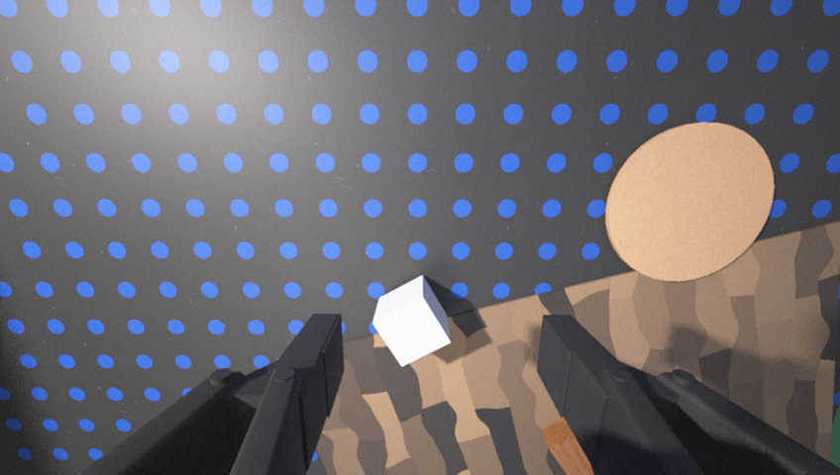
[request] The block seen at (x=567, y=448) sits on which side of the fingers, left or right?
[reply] Should be right.
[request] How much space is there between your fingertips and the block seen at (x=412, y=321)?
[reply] About 0.084 metres from the block seen at (x=412, y=321).
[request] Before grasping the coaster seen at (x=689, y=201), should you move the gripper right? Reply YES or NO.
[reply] YES
